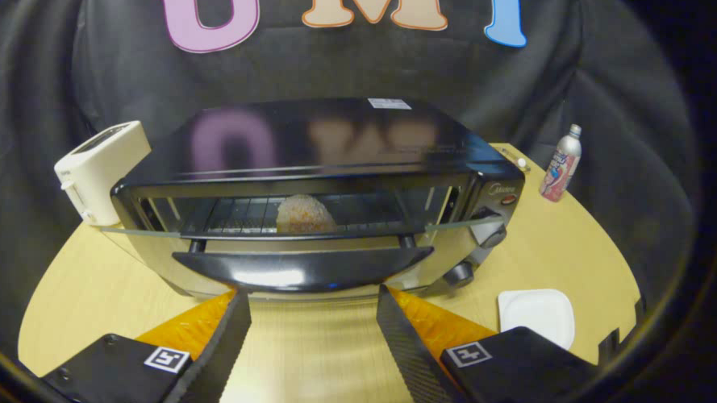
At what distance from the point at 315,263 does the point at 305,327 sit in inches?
6.68

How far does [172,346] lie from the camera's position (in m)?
0.067

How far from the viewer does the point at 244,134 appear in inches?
7.86

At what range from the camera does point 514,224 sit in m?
0.413

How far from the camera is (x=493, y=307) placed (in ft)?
0.897

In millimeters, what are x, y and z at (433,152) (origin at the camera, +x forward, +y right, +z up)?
(186, 56, 40)

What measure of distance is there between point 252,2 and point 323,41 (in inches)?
8.15

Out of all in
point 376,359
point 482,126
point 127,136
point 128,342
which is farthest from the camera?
point 482,126

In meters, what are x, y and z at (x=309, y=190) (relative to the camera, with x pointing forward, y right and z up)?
(0.154, -0.029, 0.007)

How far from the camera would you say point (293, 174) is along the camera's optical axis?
0.151 metres

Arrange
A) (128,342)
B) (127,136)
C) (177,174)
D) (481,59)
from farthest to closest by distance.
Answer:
(481,59) > (127,136) > (177,174) > (128,342)

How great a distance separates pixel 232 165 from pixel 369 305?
0.221m

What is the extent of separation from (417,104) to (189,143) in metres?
0.260

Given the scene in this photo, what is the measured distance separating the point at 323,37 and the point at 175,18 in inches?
15.21

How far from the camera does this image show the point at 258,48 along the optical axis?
0.477 m

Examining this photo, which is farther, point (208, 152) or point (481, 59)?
point (481, 59)

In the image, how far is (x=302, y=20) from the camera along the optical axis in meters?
0.445

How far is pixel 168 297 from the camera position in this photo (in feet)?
0.783

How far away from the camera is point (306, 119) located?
0.764 ft

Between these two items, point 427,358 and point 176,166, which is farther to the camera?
point 176,166

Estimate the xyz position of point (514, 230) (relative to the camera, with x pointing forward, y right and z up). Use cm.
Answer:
(39.9, 27.2, -6.0)

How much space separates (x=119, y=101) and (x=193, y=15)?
364mm

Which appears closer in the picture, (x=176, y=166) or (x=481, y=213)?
(x=176, y=166)
